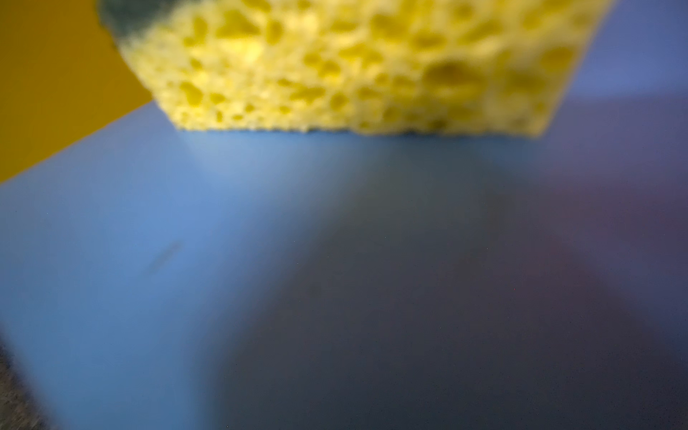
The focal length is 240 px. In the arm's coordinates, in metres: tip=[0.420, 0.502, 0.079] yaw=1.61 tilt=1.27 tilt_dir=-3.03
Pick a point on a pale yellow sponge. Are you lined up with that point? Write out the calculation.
Pale yellow sponge: pixel (213, 60)
Where the gripper would land if lowered vertically: (338, 360)
Error right in the image: about -0.013 m
Error up in the image: about 0.046 m
Image right, in the arm's axes = (cos(yaw), sin(yaw)) = (cos(1.61), sin(1.61)) = (-0.039, 0.999)
Image up, in the arm's axes = (-sin(yaw), cos(yaw)) = (-0.999, -0.039)
Move = error right * image right + error up * image up = -0.013 * (-0.039, 0.999) + 0.046 * (-0.999, -0.039) = (-0.045, -0.015) m
Target = tip + move = (0.420, 0.502) + (-0.045, -0.015) = (0.375, 0.487) m
Distance to move = sqrt((-0.045)^2 + (-0.015)^2) = 0.047 m
Lined up (within 0.02 m)? 0.047 >= 0.02, so no
